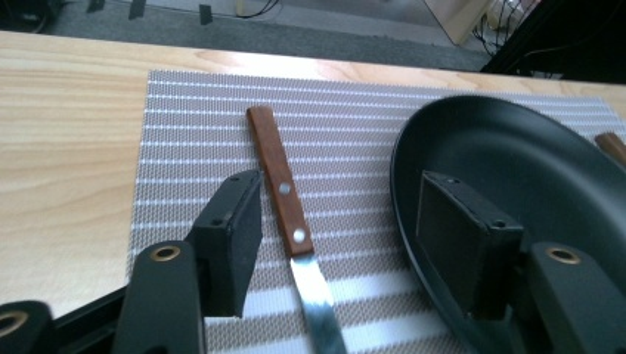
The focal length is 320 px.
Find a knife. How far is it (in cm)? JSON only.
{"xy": [316, 298], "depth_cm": 15.4}
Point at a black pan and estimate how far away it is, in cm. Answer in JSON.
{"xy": [474, 137], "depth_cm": 23.5}
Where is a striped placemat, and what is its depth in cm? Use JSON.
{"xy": [340, 118], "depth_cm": 23.2}
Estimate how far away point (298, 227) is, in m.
0.164
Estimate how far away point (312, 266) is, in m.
0.160
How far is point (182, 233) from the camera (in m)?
0.158
